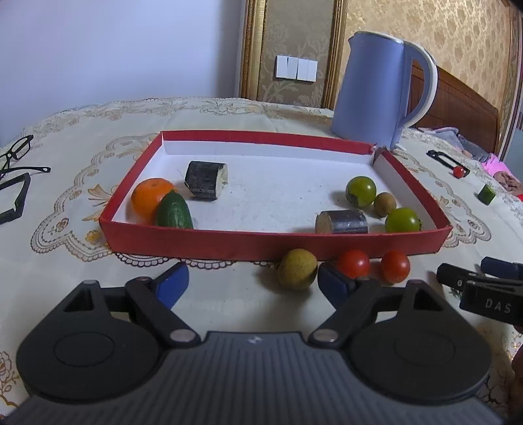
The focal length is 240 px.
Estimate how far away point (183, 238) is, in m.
0.159
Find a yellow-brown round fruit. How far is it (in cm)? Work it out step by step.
Pixel: (296, 270)
Edges: (289, 288), (306, 250)
Size in pixels = sqrt((306 - 289)^2 + (288 - 250)^2) = 42 px
True size ≈ 2.7 cm
Distance from the camera = focal length * true size / size in pixels = 240 * 2.7 / 42 = 15.4 cm
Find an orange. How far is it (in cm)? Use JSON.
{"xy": [146, 196], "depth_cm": 18.2}
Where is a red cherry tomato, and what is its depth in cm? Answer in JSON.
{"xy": [458, 171], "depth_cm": 37.5}
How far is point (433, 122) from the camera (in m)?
1.054
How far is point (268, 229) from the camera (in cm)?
20.9
